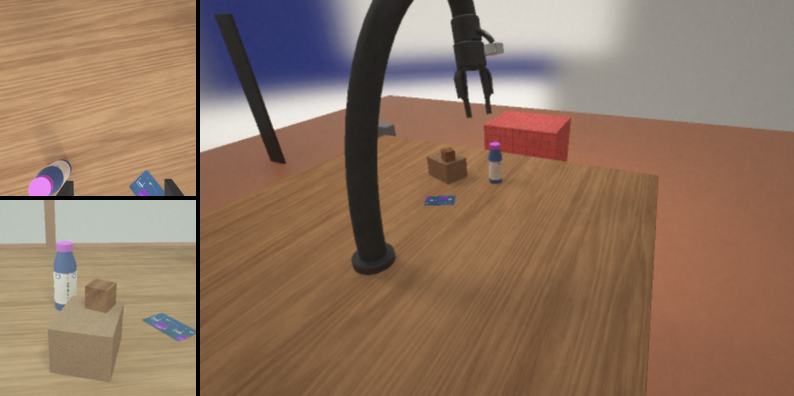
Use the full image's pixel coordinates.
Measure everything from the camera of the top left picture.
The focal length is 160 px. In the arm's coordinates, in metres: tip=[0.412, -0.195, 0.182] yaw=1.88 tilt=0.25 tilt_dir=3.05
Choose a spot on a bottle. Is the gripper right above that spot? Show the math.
Bottle: at (50, 179)
Where the gripper would land: (107, 154)
Offset right in the picture ~ -0.088 m
Offset up in the picture ~ -0.019 m
Picture right, in the arm's axes = (cos(yaw), sin(yaw)) = (cos(1.88), sin(1.88)) = (-0.304, 0.953)
Picture up, in the arm's axes = (-sin(yaw), cos(yaw)) = (-0.953, -0.304)
Move = offset right * picture right + offset up * picture up = -0.088 * (-0.304, 0.953) + (-0.019) * (-0.953, -0.304) = (0.045, -0.078) m
New position = tip + move = (0.412, -0.195) + (0.045, -0.078) = (0.457, -0.273) m
Distance to move = sqrt(0.045**2 + (-0.078)**2) = 0.090 m
Lined up (within 0.02 m)? 0.090 >= 0.02, so no
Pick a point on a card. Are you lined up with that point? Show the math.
Card: at (146, 186)
Where the gripper would land: (107, 154)
Offset right in the picture ~ 0.085 m
Offset up in the picture ~ -0.069 m
Picture right, in the arm's axes = (cos(yaw), sin(yaw)) = (cos(1.88), sin(1.88)) = (-0.304, 0.953)
Picture up, in the arm's axes = (-sin(yaw), cos(yaw)) = (-0.953, -0.304)
Move = offset right * picture right + offset up * picture up = 0.085 * (-0.304, 0.953) + (-0.069) * (-0.953, -0.304) = (0.040, 0.102) m
New position = tip + move = (0.412, -0.195) + (0.040, 0.102) = (0.452, -0.093) m
Distance to move = sqrt(0.040**2 + 0.102**2) = 0.110 m
Lined up (within 0.02 m)? 0.110 >= 0.02, so no
